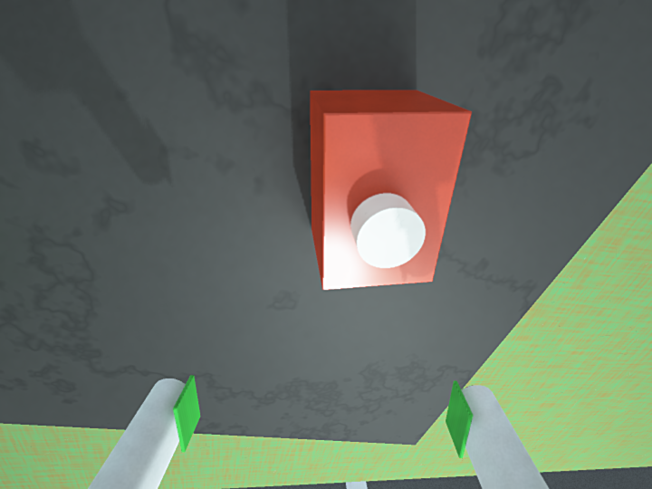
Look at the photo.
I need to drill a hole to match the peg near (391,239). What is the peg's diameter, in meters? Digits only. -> 0.024
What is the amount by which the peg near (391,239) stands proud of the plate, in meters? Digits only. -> 0.012
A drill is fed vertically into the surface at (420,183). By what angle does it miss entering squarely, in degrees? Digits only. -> 0
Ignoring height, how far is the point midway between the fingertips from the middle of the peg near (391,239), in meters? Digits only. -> 0.058
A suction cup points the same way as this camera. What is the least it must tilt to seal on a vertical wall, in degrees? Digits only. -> 57
